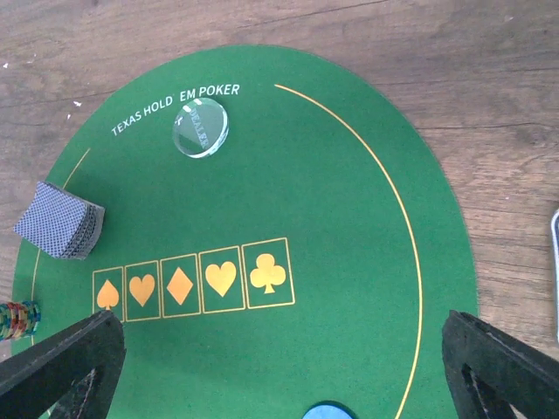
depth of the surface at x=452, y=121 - 259 mm
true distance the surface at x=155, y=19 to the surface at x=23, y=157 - 252 mm
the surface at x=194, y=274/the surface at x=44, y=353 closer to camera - The surface at x=44, y=353
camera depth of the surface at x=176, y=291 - 321 mm
